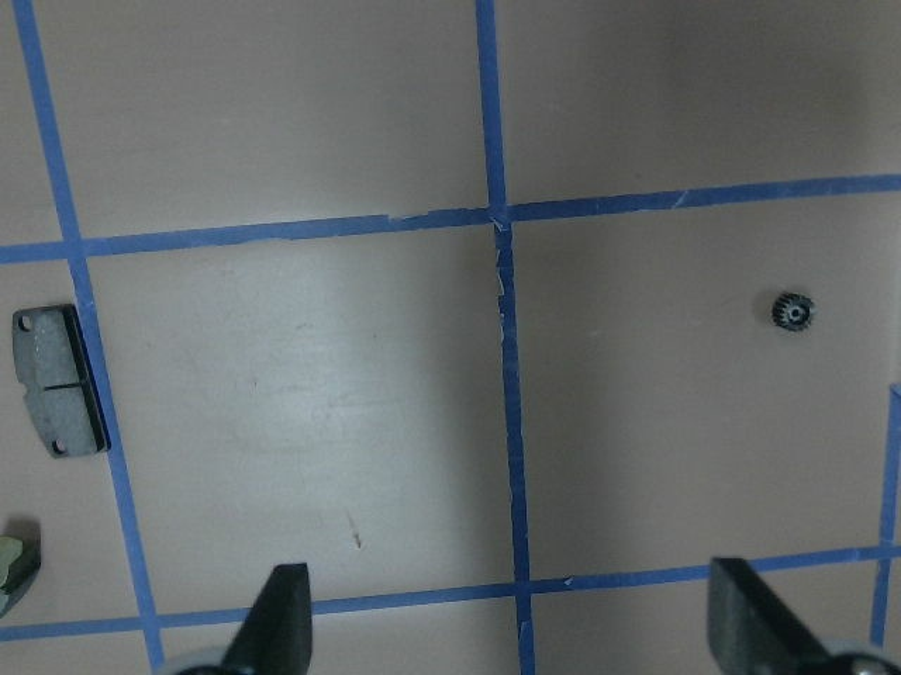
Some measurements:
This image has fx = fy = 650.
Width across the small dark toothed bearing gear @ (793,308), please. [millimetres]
About 23 mm across.

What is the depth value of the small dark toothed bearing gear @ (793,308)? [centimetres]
Somewhere near 38.5 cm.

